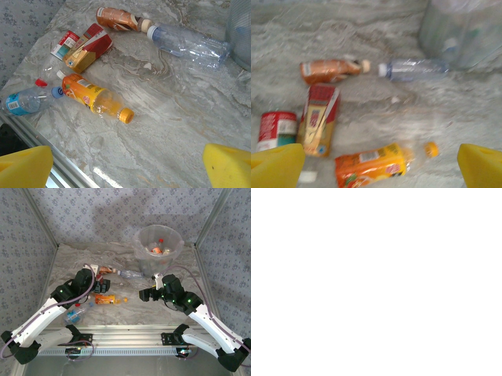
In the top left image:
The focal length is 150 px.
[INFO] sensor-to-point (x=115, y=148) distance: 33 cm
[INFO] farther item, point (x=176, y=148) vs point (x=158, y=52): point (x=158, y=52)
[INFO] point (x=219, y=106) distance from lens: 29 cm
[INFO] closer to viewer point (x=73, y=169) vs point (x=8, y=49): point (x=73, y=169)
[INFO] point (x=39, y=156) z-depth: 8 cm
